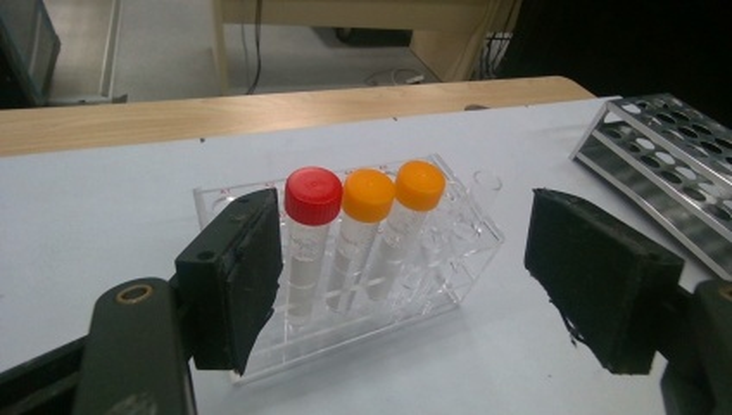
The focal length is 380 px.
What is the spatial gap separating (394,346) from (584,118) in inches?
16.98

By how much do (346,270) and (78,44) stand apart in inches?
85.45

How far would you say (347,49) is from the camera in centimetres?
217.4

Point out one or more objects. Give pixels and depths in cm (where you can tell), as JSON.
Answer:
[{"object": "red-capped tube", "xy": [313, 196], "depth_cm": 13.1}, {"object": "metal rack", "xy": [663, 156]}, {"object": "clear plastic rack", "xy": [449, 260]}]

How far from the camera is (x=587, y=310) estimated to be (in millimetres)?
80

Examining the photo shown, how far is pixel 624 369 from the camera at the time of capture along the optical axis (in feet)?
0.241

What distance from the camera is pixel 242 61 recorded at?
5.938ft

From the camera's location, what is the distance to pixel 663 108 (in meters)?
0.377

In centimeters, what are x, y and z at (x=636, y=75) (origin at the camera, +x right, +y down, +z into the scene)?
(75.8, -37.2, 104.2)

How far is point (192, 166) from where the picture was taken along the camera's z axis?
0.311 metres

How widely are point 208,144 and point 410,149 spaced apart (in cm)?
19.1

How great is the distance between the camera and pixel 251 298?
3.03 inches

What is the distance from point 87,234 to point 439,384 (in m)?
0.248

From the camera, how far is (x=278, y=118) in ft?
1.362

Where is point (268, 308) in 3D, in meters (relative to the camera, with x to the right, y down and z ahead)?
(-0.023, 0.024, 0.088)

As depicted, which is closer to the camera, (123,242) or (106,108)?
(123,242)

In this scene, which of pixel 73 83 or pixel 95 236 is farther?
pixel 73 83

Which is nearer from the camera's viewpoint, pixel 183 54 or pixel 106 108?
pixel 106 108
